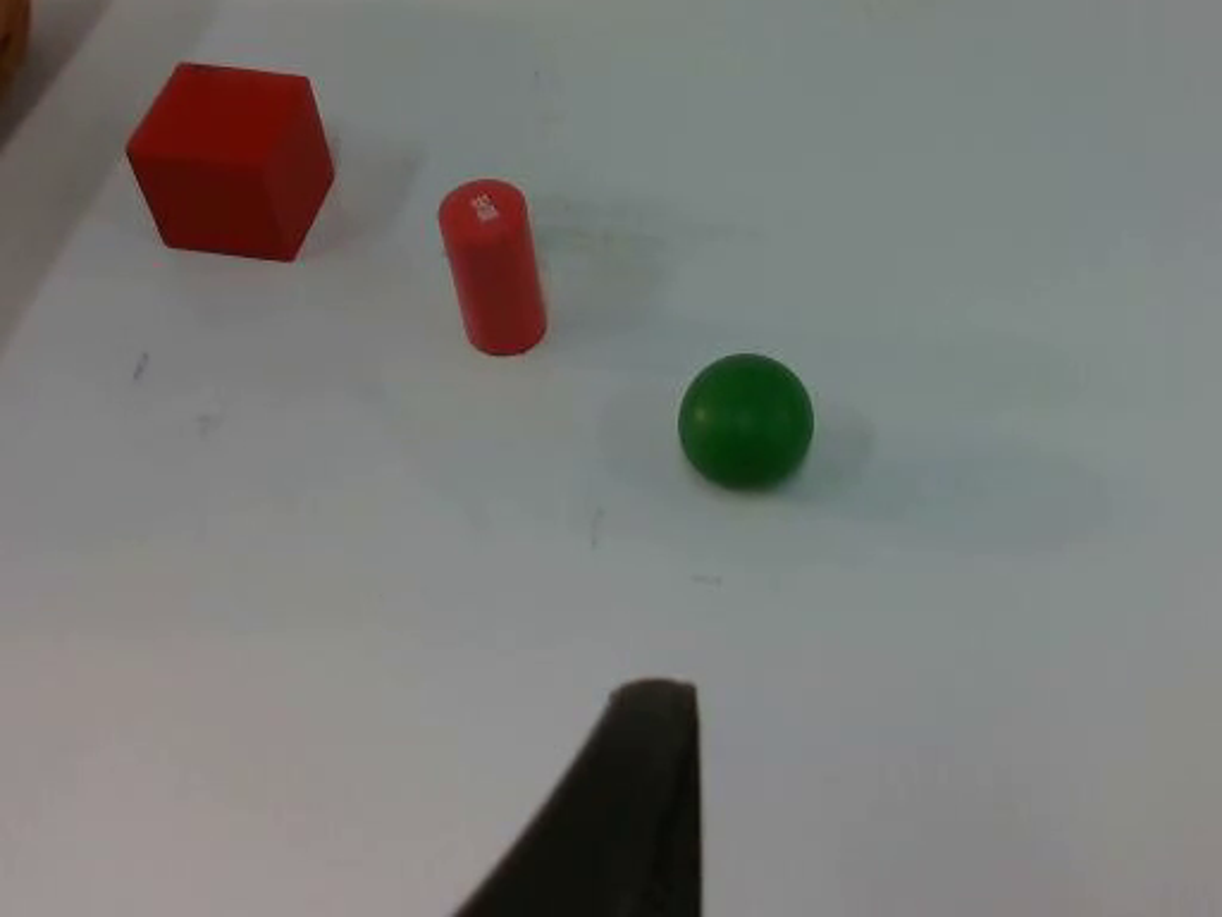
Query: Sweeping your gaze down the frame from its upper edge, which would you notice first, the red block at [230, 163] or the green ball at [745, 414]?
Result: the red block
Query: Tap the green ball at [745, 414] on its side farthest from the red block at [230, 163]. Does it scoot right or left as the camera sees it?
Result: left
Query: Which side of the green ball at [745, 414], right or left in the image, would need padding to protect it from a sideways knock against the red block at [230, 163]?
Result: left
